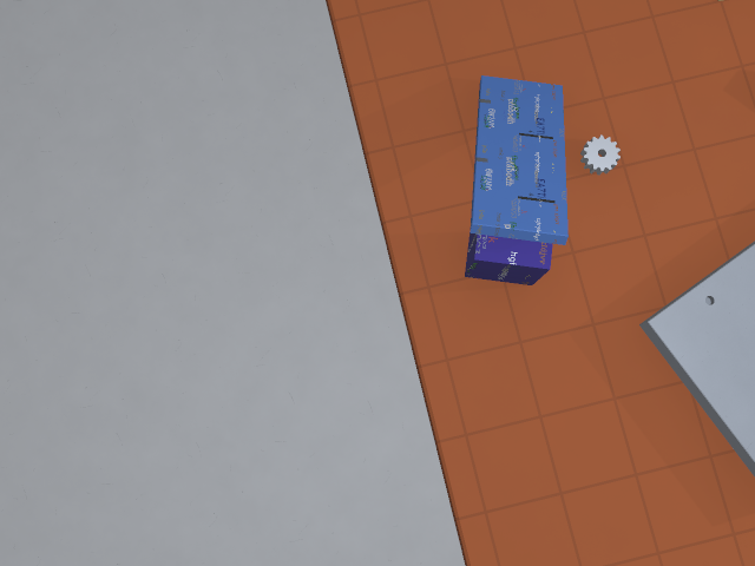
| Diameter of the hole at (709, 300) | 0.006 m |
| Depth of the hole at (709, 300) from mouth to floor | 0.006 m |
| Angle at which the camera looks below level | 81° |
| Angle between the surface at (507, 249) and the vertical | 90° |
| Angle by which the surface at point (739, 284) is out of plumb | 90° |
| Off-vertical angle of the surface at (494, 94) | 60° |
